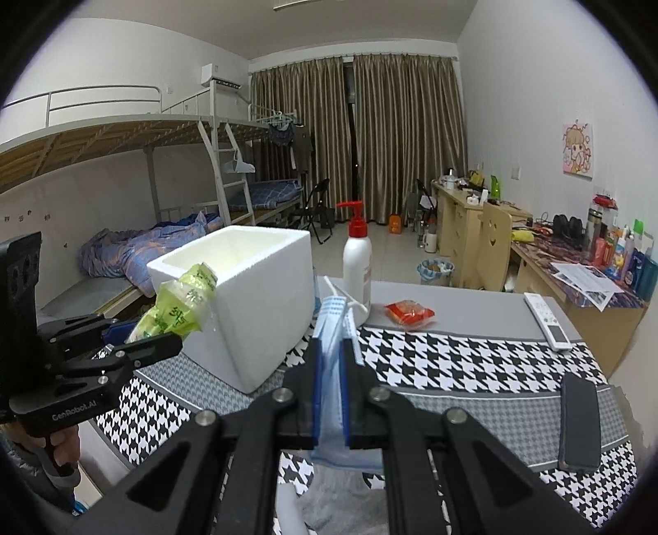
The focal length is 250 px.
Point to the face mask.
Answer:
[331, 370]

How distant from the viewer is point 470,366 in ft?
1.000

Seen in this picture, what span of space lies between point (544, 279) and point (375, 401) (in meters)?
0.801

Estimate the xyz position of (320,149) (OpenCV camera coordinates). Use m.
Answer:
(-0.146, -1.998, 3.478)

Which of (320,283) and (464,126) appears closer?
(320,283)

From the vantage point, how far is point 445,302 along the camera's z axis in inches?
18.09

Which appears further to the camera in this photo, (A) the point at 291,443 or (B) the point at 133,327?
(B) the point at 133,327

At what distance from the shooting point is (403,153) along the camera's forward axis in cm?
320.5

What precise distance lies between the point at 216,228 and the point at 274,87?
9.694 ft

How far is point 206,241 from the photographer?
1.191ft

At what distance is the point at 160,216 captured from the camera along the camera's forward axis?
7.251 ft

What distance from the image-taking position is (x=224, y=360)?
0.264 m

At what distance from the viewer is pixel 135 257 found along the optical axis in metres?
1.149

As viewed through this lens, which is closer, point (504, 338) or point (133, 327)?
point (133, 327)

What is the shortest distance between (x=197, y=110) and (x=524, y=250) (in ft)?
11.197

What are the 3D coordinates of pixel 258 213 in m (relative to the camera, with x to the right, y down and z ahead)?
(-0.843, -0.783, 2.815)

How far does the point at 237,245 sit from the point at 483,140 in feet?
10.174

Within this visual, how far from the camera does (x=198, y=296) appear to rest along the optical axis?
0.158 m
